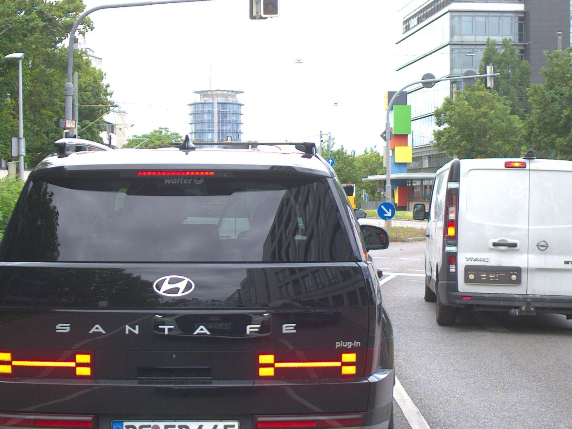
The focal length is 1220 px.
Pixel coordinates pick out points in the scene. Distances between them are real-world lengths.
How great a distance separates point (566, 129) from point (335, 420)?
6345cm

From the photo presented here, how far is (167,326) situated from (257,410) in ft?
1.80

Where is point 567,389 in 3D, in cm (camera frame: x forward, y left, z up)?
(961, -220, -136)

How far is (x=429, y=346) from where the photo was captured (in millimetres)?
12344

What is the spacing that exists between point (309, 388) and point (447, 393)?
15.9ft

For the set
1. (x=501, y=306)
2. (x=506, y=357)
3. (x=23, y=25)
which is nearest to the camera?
(x=506, y=357)

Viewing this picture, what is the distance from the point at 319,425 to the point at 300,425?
0.27 ft

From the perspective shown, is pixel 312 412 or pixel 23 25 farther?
pixel 23 25

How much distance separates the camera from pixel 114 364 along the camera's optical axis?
15.9 ft

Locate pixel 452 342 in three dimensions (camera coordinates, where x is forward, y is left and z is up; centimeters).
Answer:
(1278, -174, -133)

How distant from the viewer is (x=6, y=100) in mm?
47980

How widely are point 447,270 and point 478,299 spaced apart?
1.31 m

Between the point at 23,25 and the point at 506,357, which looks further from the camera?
the point at 23,25

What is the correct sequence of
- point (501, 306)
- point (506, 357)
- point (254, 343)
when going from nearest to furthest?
point (254, 343), point (506, 357), point (501, 306)

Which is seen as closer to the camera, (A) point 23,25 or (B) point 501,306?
(B) point 501,306

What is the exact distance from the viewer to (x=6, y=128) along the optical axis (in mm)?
50869

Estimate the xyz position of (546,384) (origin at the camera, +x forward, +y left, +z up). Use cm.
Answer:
(991, -210, -136)

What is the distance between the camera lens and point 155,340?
16.3 feet

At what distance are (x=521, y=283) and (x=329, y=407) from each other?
883cm

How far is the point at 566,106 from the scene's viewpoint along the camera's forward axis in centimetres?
6533

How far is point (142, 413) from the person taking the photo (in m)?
4.86

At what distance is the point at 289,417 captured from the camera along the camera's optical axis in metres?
4.91

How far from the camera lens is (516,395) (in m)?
9.40
